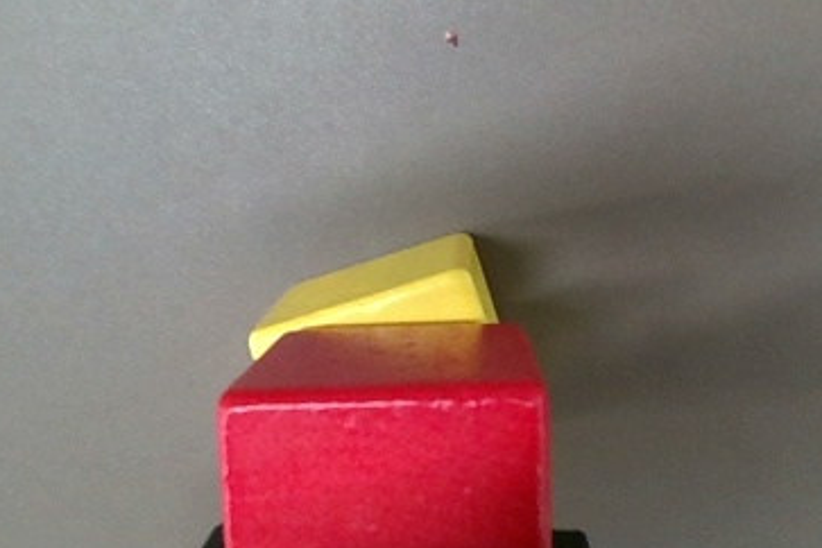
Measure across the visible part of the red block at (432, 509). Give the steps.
Actual size: about 4.9 cm
Edges: (225, 516), (549, 506)
Apparent size = sqrt((549 - 225)^2 + (516 - 506)^2) = 324 px
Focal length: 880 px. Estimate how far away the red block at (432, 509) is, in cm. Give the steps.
Depth = focal length * actual size / apparent size = 880 * 4.9 / 324 = 13.3 cm
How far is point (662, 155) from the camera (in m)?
0.23
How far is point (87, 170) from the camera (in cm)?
22.8
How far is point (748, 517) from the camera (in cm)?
24.5
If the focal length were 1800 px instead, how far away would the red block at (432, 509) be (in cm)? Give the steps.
Depth = focal length * actual size / apparent size = 1800 * 4.9 / 324 = 27.2 cm
